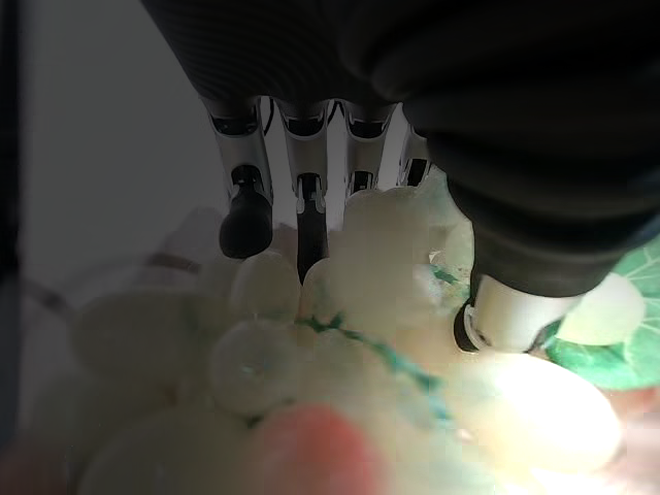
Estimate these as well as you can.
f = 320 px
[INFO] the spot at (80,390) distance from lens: 89 millimetres
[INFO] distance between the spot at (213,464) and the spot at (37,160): 128 millimetres
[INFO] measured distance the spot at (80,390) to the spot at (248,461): 51 millimetres
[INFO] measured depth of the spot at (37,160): 120 millimetres
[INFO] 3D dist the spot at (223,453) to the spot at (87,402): 40 millimetres
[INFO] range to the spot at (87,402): 86 millimetres
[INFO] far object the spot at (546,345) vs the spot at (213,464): The spot at (546,345)
